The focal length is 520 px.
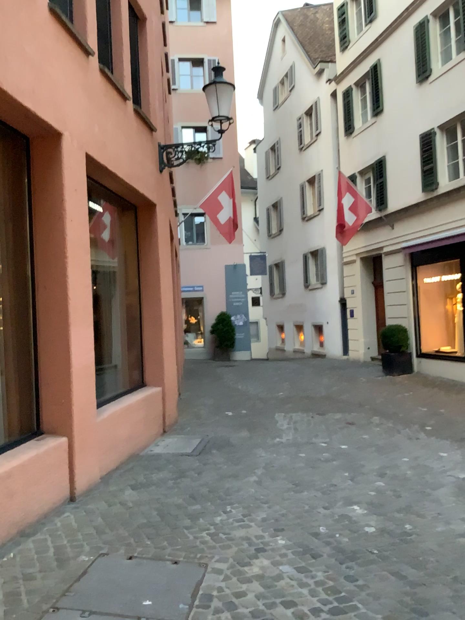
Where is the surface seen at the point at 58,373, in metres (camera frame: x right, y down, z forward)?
(-1.49, 0.60, 4.47)

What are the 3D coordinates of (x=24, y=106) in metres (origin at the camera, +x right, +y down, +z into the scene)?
(-1.54, -1.46, 3.87)

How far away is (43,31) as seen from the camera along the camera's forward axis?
14.0 ft

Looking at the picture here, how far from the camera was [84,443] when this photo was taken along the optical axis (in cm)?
464

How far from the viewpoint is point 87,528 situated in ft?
12.3

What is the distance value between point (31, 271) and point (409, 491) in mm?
3917

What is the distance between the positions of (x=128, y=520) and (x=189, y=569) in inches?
35.3

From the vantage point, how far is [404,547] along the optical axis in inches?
140

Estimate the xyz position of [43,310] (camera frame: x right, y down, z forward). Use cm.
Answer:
(-163, 6, 452)

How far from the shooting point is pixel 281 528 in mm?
3811

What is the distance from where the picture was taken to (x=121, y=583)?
2955 mm

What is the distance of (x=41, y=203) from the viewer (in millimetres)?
4547

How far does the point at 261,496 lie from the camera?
14.6 feet

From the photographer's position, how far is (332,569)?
126 inches
